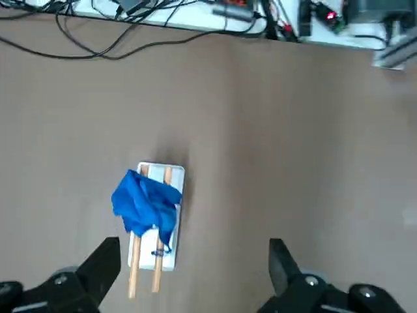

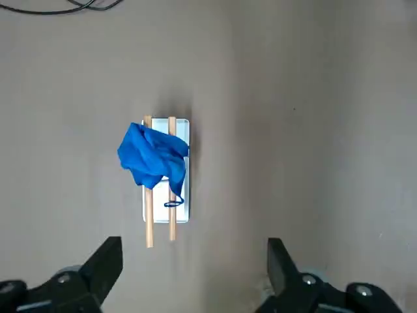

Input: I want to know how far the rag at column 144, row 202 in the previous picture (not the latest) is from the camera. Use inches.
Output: 16.0
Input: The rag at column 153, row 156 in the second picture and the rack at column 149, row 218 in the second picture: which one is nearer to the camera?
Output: rag
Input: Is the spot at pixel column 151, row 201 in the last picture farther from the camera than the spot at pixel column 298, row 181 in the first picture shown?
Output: no
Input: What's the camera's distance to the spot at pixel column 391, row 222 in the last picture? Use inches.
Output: 24.1
